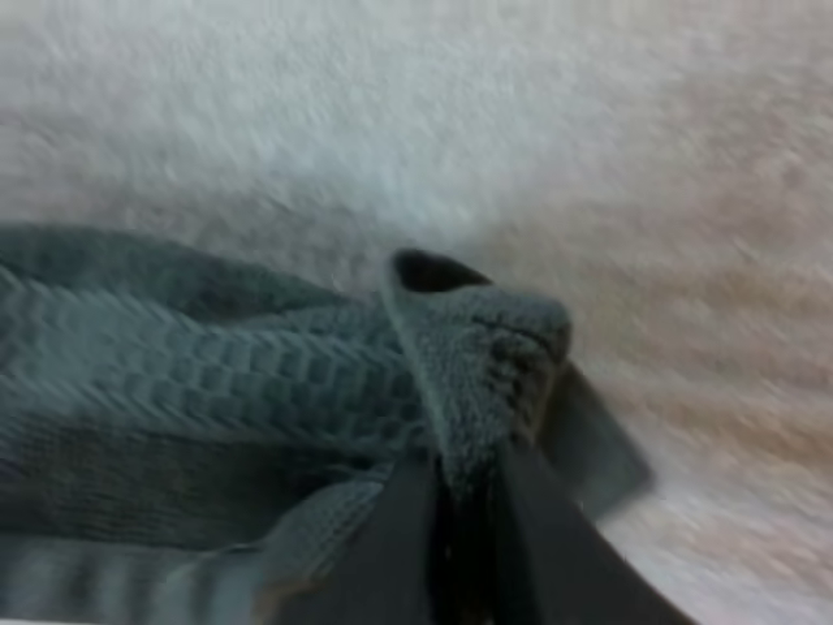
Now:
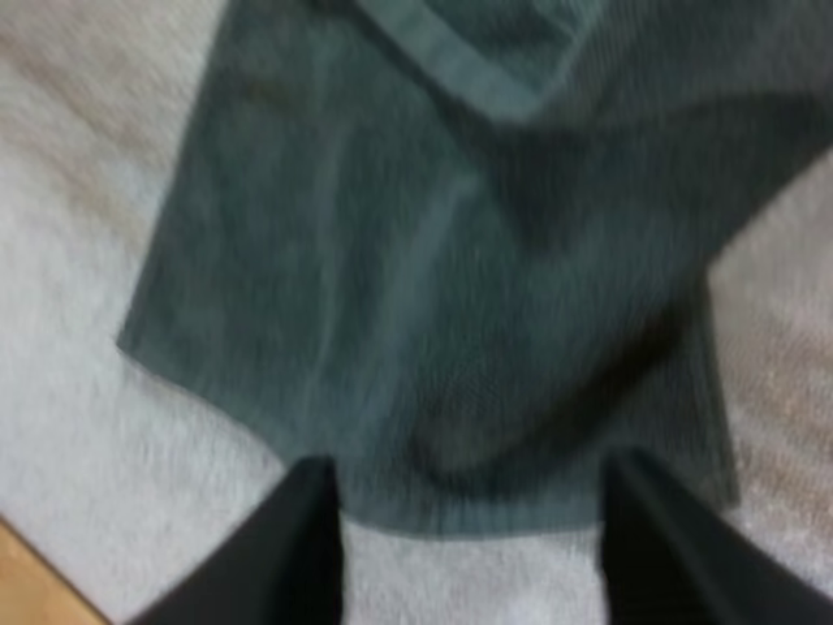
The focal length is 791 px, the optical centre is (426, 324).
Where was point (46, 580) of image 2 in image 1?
out of view
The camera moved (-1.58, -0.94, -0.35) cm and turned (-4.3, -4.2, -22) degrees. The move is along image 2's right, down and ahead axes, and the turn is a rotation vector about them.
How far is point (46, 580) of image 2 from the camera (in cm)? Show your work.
Same point in image 1: out of view, so can't triangulate
Depth by eye ≈ 36.3 cm
